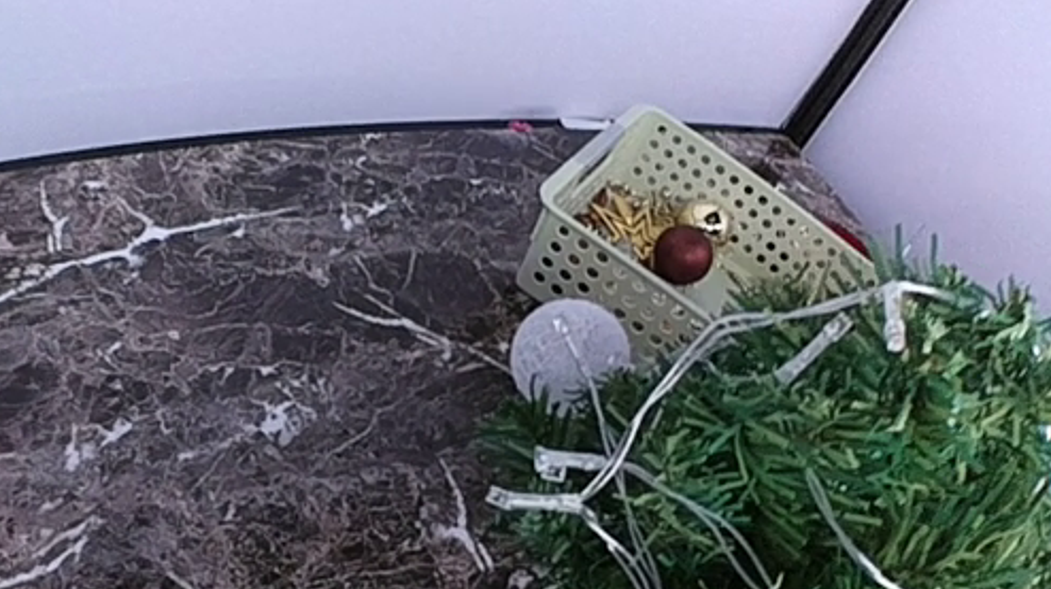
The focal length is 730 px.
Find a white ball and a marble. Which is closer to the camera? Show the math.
White ball: pixel (549, 362), depth ~ 28.7 cm
Marble: pixel (152, 405), depth ~ 37.6 cm
Comparison: 28.7 < 37.6
Closer: white ball
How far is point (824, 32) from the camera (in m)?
0.759
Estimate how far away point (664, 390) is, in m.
0.198
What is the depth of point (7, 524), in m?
0.308
